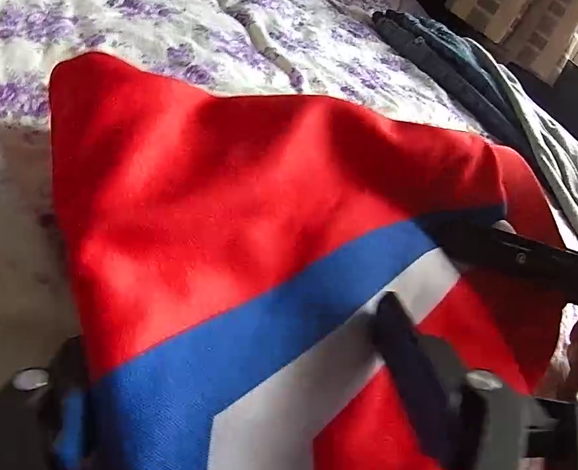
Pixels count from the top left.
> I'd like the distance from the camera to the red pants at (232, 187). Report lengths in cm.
~11.9 cm.
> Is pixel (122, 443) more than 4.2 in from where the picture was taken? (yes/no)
No.
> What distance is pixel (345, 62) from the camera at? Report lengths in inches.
~15.2 in.
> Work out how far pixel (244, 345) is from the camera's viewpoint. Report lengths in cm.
~10.1 cm.
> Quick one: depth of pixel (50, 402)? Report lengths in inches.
~2.8 in.
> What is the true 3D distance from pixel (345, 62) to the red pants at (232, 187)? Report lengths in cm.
~32.0 cm.
